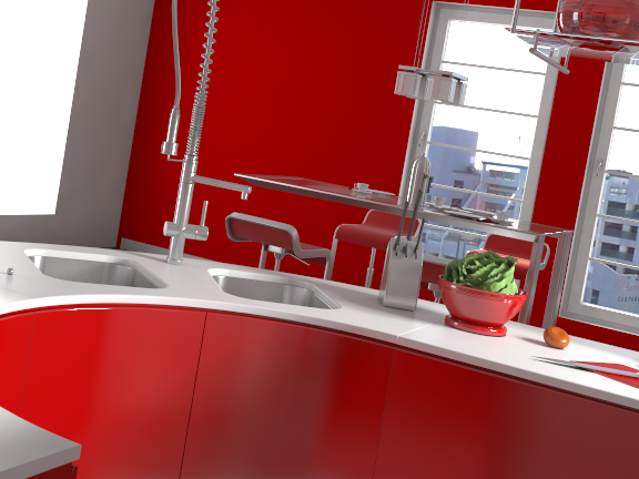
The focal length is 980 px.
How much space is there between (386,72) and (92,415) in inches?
222

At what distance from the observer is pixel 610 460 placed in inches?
84.8

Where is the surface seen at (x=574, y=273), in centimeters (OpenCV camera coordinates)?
(178, 23, 711)

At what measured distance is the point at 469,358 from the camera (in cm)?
227

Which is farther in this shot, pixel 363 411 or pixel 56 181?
pixel 56 181

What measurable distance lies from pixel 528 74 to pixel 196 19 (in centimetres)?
281

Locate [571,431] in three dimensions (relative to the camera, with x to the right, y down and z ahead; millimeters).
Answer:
(536, 408, 2183)

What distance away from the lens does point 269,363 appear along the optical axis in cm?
240

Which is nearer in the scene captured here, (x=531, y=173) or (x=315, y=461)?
(x=315, y=461)

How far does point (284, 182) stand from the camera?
541 cm

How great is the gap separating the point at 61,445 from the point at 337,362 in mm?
1200

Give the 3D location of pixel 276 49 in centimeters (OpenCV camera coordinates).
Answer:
(-34, -154, 789)

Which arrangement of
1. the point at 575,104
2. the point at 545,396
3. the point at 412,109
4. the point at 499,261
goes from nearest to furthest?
1. the point at 545,396
2. the point at 499,261
3. the point at 575,104
4. the point at 412,109

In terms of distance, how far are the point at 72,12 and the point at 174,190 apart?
172 centimetres

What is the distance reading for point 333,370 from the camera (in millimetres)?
2389

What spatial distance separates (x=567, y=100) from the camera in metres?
6.97

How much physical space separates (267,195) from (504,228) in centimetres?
340

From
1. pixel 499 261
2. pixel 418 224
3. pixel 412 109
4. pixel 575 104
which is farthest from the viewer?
pixel 412 109

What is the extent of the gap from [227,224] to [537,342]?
8.08 feet

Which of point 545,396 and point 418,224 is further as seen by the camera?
point 418,224

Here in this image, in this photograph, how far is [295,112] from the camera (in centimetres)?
784

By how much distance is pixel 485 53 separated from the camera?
732 cm

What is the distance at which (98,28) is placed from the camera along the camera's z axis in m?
7.74
